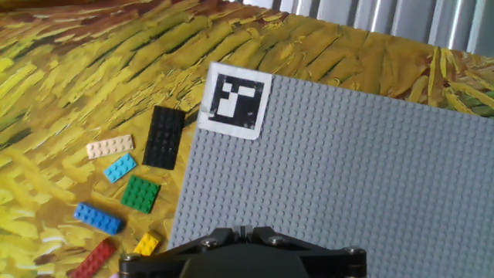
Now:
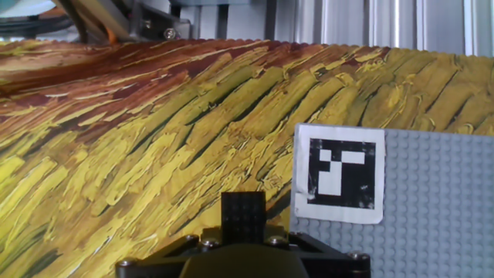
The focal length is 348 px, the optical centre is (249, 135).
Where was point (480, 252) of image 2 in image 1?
[324, 171]
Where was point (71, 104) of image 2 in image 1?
[50, 24]
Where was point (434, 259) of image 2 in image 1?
[291, 169]
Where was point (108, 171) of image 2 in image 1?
[71, 78]
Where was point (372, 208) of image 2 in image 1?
[252, 128]
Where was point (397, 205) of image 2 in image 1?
[271, 129]
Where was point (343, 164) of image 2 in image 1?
[238, 95]
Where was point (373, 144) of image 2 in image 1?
[262, 83]
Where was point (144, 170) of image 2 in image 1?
[97, 80]
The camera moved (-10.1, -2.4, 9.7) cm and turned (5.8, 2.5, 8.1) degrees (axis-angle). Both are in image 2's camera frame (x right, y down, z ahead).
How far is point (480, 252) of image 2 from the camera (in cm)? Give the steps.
In image 1: (324, 171)
Lens distortion: small
Without the rotation = (324, 171) rotated by (-5.8, -2.5, -8.1) degrees = (316, 197)
Shift in x = 316 − 480 = -164 px
Pixels from centre = 316 − 249 = 67 px
Depth = (focal length × move right − pixels from centre × move ahead) / shift = (348 × (-10.1) − 67 × 9.7) / (-164) = (-3514.8 − 649.9) / (-164) = -4164.7 / (-164) = 25.4 cm
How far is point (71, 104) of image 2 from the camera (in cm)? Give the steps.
In image 1: (50, 24)
Lens distortion: small
Without the rotation = (50, 24) rotated by (-5.8, -2.5, -8.1) degrees = (23, 89)
Shift in x = 23 − 71 = -48 px
Pixels from centre = 23 − 249 = -226 px
Depth = (focal length × move right − pixels from centre × move ahead) / shift = (348 × (-10.1) − (-226) × 9.7) / (-48) = (-3514.8 − (-2192.2)) / (-48) = -1322.6 / (-48) = 27.6 cm
